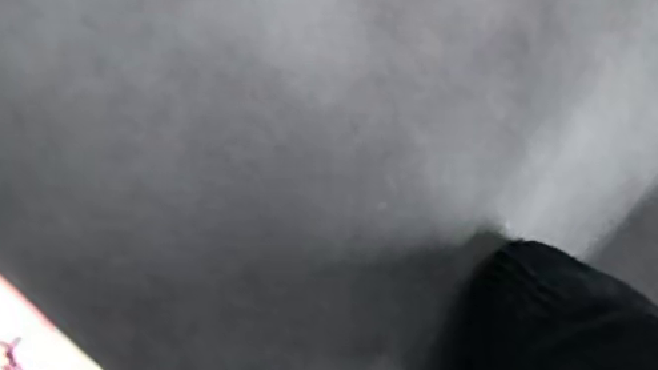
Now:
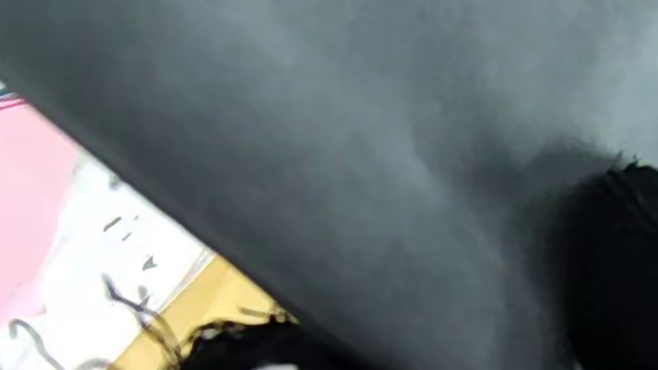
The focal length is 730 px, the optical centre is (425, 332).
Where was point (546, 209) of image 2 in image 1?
moved
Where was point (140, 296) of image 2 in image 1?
out of view
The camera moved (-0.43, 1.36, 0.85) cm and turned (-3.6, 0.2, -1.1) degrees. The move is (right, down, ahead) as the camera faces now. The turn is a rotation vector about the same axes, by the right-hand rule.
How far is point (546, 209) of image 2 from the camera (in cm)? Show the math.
Match in image 1: it moved, so can't triangulate
Depth ≈ 10.1 cm
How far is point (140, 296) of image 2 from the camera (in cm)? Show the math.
Match in image 1: out of view, so can't triangulate
Depth ≈ 47.8 cm
